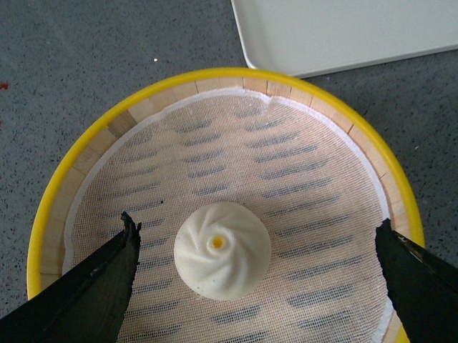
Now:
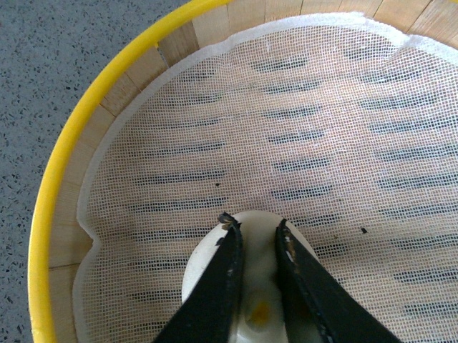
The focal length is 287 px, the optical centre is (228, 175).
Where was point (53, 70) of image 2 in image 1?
[41, 149]
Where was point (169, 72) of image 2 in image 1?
[119, 141]
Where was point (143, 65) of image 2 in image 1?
[99, 139]
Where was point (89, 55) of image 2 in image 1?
[67, 135]
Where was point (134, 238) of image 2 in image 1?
hidden
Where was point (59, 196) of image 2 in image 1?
[46, 227]
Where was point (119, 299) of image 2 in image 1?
hidden
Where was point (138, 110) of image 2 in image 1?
[99, 168]
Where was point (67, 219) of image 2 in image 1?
[52, 243]
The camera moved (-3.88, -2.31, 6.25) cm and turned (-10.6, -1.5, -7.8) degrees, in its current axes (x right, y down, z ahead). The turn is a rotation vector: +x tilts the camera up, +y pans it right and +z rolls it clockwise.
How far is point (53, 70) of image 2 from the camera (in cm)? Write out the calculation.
In image 1: (41, 149)
Lens distortion: small
Corrected for the turn = (41, 149) rotated by (10.6, 1.5, 7.8) degrees = (53, 69)
Parallax in y = 69 - 70 = -1 px, too small to triangulate
Depth ≈ 18.9 cm
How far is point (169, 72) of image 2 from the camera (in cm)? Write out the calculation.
In image 1: (119, 141)
Lens distortion: small
Corrected for the turn = (119, 141) rotated by (10.6, 1.5, 7.8) degrees = (132, 71)
Parallax in x = 132 - 169 = -37 px
Pixels from centre = 132 - 228 = -96 px
Depth = (focal length · move right - pixels from centre · move ahead) / parallax = (287 · (-3.88) - (-96) · 6.25) / (-37) = (-1113.56 - (-600)) / (-37) = -513.56 / (-37) = 13.9 cm
